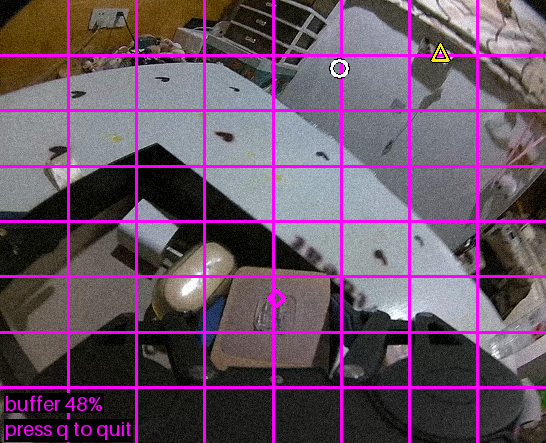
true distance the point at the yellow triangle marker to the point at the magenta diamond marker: 107.4 cm
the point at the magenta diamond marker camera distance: 12.8 cm
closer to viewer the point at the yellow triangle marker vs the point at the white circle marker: the point at the yellow triangle marker
